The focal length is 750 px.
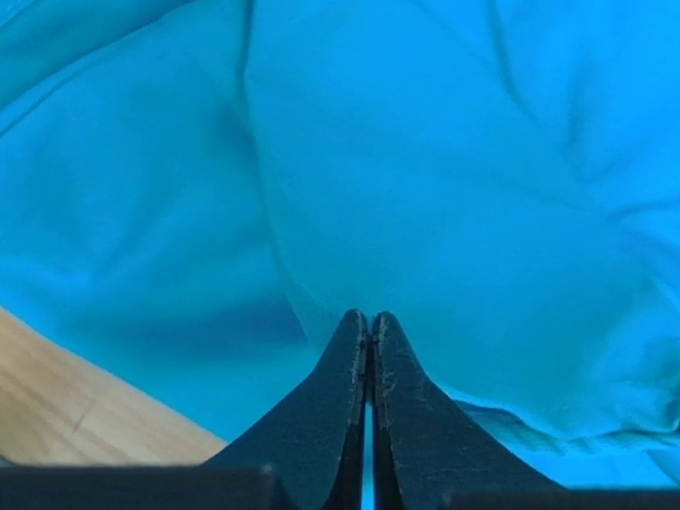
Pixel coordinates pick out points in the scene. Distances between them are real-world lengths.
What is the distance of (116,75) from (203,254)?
54mm

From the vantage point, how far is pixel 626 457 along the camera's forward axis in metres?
0.292

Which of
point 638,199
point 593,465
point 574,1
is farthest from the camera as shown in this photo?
point 593,465

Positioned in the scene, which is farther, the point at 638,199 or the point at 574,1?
the point at 638,199

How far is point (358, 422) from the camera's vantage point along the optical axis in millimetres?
94

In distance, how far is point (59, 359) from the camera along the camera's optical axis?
221mm

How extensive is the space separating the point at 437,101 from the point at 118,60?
0.090 m

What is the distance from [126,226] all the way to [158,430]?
6.9 cm

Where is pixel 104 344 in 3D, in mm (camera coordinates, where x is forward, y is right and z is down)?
(215, -66, 25)

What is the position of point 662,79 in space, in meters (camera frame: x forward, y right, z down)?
(0.243, 0.107, -0.058)

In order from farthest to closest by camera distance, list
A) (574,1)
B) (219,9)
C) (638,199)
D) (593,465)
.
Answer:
(593,465) > (638,199) > (574,1) > (219,9)

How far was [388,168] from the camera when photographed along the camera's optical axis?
0.725ft

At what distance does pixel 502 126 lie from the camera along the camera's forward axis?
230 millimetres

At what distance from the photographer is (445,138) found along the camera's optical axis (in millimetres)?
224

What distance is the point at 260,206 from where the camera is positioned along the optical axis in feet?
0.713

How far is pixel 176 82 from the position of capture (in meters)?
0.203

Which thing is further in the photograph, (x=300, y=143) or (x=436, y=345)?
(x=436, y=345)

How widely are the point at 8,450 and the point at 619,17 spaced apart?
0.228 m

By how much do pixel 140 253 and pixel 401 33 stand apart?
0.096 meters

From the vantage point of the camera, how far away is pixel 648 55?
0.239m

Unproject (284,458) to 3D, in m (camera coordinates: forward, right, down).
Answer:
(0.079, -0.006, 0.021)

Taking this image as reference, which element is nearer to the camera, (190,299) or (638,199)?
(190,299)

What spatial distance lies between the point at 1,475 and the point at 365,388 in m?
0.074
